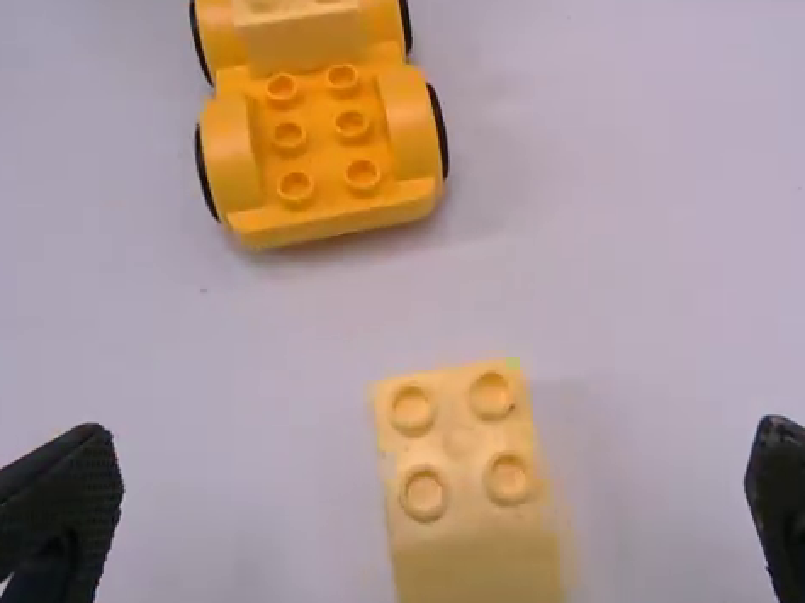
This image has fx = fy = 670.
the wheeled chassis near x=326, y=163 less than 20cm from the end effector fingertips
yep
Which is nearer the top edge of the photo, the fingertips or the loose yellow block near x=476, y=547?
the fingertips
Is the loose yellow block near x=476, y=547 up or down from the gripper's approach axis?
down
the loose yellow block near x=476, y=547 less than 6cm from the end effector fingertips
yep
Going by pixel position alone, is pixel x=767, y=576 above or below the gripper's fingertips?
below
